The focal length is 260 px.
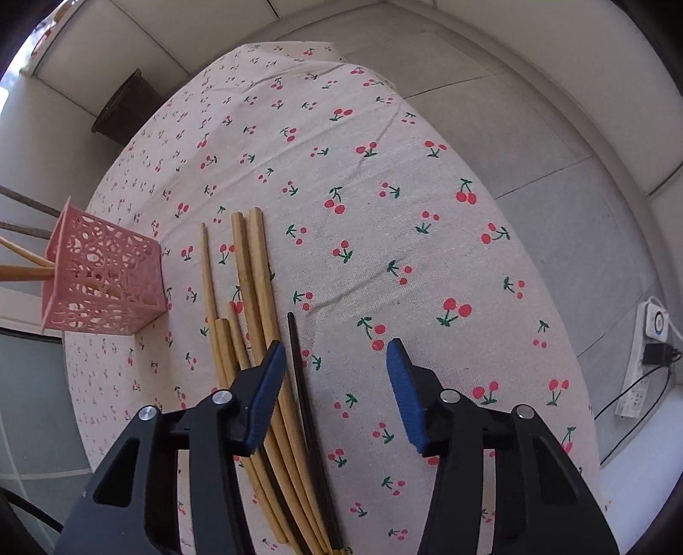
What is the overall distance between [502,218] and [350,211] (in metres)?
0.087

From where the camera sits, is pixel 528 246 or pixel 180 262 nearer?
pixel 180 262

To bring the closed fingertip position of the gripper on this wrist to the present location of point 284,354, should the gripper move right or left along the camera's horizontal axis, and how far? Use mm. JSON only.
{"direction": "left", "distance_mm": 25}

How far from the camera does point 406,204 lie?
0.449ft

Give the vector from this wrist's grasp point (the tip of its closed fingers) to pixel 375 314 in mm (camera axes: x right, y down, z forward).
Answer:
(18, -20, 2)

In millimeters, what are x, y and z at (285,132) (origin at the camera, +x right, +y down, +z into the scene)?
(-39, -114, 175)

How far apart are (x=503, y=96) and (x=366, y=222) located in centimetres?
57.8

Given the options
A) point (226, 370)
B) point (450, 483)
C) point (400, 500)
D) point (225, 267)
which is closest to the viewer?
point (450, 483)

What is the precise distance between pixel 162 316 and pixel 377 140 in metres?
0.209

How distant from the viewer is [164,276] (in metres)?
0.187

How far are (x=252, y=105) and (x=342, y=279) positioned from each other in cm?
18.4

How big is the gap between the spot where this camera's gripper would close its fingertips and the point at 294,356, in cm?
2.5

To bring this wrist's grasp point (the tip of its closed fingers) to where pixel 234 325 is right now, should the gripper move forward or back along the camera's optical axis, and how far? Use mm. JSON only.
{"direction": "forward", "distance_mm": 24}

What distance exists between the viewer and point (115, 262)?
0.465 feet

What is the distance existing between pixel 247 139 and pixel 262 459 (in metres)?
0.233

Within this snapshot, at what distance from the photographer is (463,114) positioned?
1.341 feet

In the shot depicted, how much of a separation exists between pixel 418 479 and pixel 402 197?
155mm

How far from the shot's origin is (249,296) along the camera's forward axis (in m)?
0.151

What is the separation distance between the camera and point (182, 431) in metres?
0.063

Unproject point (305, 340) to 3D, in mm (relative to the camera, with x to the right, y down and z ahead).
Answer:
(-17, 32, 139)

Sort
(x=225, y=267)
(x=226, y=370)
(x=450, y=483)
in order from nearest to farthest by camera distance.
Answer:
(x=450, y=483) → (x=226, y=370) → (x=225, y=267)

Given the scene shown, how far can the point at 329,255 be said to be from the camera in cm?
14.4

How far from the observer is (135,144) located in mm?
267

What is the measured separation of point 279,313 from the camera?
146 mm

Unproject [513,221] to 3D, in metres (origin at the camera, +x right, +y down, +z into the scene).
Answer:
(0.287, -0.099, 0.349)

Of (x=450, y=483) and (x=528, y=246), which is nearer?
(x=450, y=483)

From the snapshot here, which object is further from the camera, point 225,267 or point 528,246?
point 528,246
